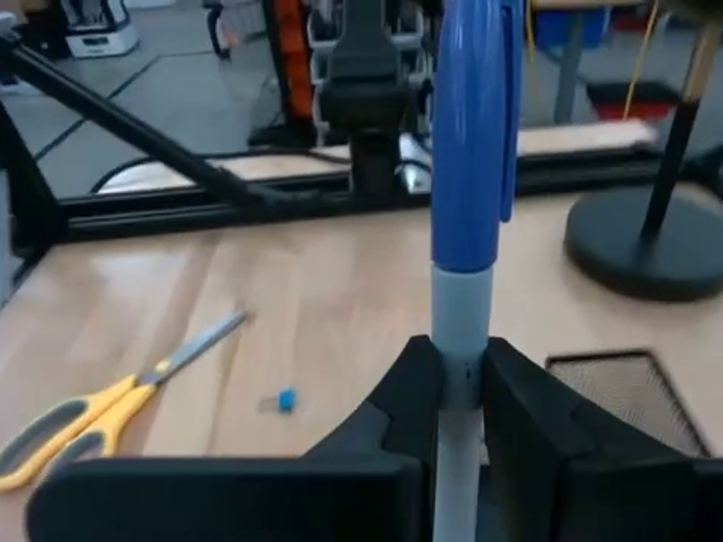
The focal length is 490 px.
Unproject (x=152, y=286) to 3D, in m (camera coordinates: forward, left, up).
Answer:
(0.474, 0.194, -0.015)

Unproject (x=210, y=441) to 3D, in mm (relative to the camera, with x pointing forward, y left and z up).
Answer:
(331, 99, -114)

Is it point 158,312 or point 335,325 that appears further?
point 158,312

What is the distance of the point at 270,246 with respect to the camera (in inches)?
19.88

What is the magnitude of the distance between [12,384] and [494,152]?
1.443 feet

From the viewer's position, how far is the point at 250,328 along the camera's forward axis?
412 millimetres

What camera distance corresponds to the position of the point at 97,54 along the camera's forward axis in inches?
178.19

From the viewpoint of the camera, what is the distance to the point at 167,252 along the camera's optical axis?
0.518 m

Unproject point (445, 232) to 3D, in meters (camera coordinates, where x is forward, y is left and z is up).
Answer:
(0.086, -0.015, 0.007)

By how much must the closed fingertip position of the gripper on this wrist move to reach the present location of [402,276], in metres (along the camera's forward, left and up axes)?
(0.337, -0.018, 0.014)

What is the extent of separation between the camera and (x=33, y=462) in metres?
0.323

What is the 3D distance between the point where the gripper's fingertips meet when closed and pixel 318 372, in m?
0.270

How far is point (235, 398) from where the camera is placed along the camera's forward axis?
357 mm

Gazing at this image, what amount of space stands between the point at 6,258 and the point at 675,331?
23.66 inches

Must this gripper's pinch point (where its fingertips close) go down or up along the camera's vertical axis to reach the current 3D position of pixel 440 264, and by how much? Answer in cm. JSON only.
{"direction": "up", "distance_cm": 2.0}

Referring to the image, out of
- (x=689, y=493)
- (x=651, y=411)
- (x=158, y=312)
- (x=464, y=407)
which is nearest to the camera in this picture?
(x=689, y=493)

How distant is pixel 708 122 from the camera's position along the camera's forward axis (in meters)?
2.437

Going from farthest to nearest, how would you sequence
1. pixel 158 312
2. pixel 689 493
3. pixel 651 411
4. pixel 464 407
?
pixel 158 312 > pixel 651 411 > pixel 464 407 > pixel 689 493

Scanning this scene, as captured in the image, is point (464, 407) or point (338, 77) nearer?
point (464, 407)

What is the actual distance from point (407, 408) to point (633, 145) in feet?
2.006

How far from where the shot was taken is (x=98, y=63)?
4314 millimetres

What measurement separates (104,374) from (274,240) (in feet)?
0.649

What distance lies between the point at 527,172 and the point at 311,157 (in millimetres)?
281

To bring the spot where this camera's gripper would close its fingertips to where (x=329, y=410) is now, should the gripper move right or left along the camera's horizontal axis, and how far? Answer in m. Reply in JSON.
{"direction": "left", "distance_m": 0.043}

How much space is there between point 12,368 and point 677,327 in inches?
20.70

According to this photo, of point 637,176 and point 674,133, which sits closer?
point 674,133

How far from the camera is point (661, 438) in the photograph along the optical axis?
0.202 metres
